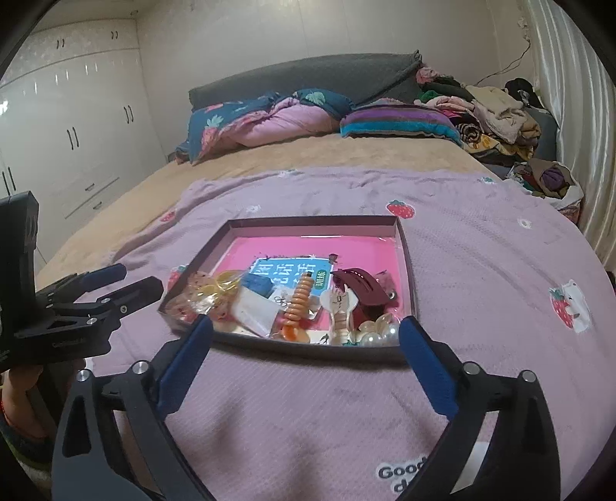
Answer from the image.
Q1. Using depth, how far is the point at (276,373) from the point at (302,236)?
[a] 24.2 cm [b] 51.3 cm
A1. [a]

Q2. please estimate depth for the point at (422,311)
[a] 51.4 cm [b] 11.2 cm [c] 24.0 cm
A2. [c]

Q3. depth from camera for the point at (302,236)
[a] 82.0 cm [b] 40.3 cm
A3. [b]

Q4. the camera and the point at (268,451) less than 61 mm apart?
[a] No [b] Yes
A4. [a]

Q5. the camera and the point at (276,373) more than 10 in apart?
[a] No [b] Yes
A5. [a]

